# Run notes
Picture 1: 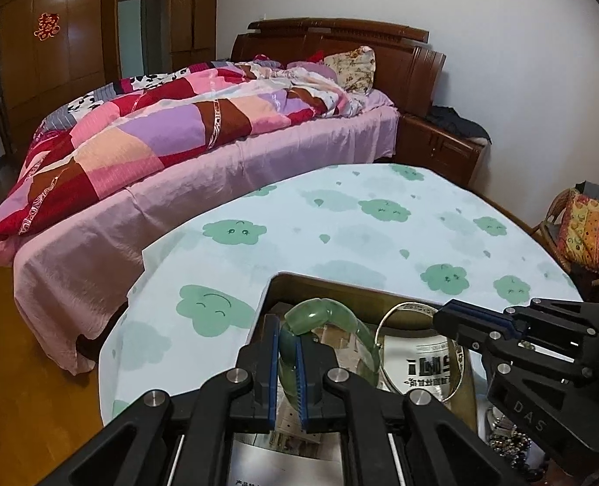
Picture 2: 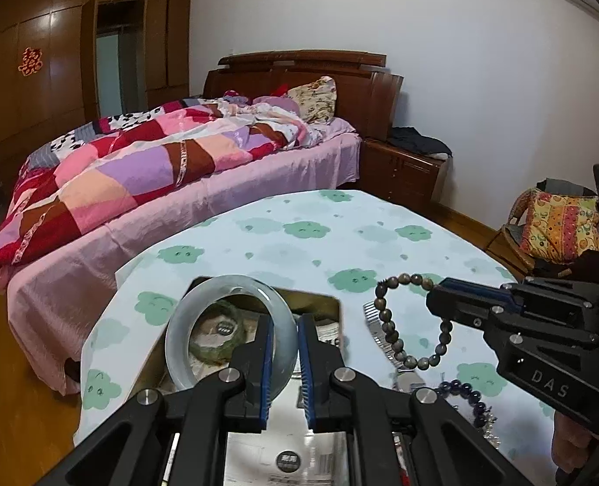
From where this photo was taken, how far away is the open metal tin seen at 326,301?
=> About 25.5 centimetres
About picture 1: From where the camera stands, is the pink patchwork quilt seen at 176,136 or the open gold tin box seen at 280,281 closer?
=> The open gold tin box
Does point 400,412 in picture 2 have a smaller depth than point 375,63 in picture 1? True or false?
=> True
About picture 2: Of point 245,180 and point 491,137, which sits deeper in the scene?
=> Point 491,137
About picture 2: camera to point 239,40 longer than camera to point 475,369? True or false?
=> True
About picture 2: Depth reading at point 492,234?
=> About 158.7 centimetres
